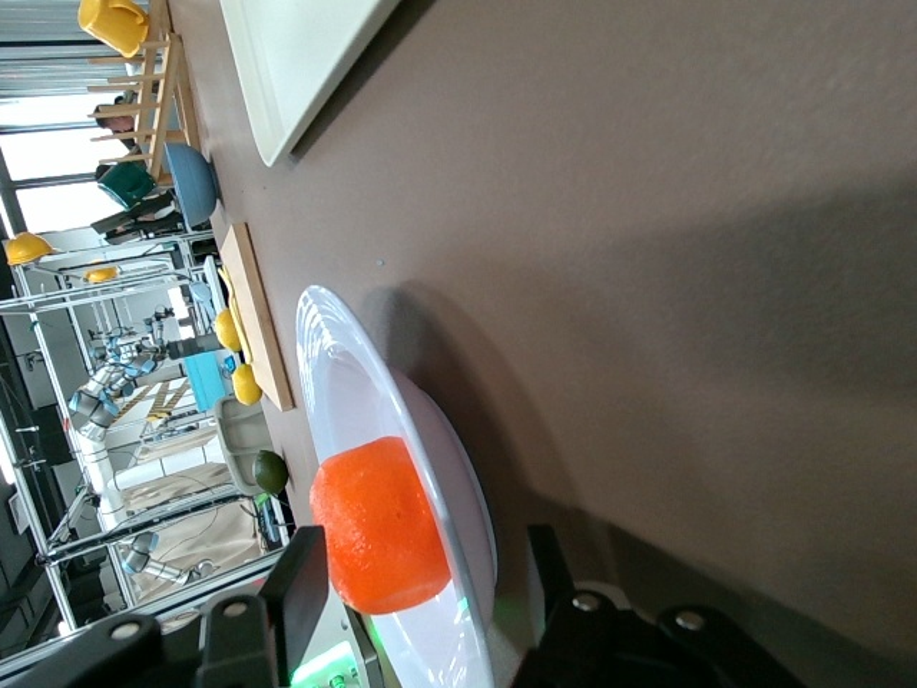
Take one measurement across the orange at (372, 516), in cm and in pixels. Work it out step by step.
True size ≈ 6.7 cm
Endpoints: (352, 451), (401, 610)
Apparent size = sqrt((401 - 352)^2 + (610 - 451)^2) = 166 px
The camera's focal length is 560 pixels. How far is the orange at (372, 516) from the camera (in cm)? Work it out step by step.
Distance from the camera = focal length * true size / apparent size = 560 * 6.7 / 166 = 22.6 cm
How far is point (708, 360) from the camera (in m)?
0.108
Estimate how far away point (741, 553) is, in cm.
11.2
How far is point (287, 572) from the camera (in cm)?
12.9
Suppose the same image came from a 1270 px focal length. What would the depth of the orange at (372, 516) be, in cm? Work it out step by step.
Distance from the camera = focal length * true size / apparent size = 1270 * 6.7 / 166 = 51.3 cm
